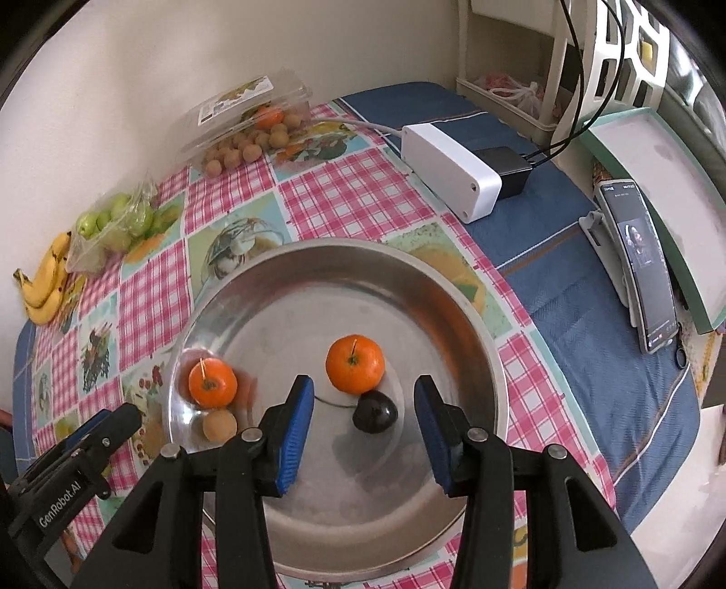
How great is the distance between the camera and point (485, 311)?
0.193 metres

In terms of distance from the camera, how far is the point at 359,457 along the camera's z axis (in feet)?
0.544

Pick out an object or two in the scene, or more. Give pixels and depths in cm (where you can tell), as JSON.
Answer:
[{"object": "small tan fruit", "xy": [219, 425], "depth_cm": 16.4}, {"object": "tangerine", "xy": [355, 364], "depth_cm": 16.0}, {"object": "white power box", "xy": [449, 170], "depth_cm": 20.8}, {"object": "dark plum", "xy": [375, 412], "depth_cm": 15.7}, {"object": "phone", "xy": [645, 267]}, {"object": "round steel tray", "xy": [454, 290], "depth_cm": 16.8}]

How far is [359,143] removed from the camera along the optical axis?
286 mm

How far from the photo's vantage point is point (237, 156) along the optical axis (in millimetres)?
300

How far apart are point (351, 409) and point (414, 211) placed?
0.177 m

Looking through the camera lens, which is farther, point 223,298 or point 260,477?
point 223,298

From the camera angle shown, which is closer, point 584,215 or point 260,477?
point 260,477

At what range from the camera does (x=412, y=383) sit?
0.179 m

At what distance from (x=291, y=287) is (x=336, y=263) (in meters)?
0.041

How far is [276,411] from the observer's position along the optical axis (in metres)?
0.092

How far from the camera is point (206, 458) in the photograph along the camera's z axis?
0.068 meters

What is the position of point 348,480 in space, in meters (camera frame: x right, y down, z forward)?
(-0.009, 0.112, 0.160)

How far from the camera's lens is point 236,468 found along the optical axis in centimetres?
6.0

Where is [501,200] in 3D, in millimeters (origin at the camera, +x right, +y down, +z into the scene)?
(139, -109, 235)

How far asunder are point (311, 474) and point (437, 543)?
9.5 cm

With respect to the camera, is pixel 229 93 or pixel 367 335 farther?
pixel 229 93

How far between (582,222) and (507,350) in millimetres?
181
